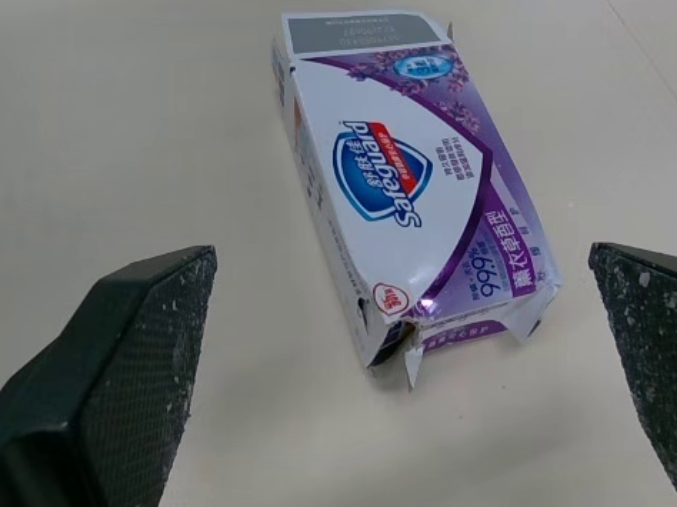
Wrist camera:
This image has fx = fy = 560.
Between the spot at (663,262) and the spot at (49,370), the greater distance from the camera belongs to the spot at (663,262).
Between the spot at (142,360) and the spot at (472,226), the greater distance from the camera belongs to the spot at (472,226).
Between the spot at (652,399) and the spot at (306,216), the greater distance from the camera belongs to the spot at (306,216).
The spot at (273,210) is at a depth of 6.5 inches.
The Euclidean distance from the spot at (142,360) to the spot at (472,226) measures 3.5 inches.
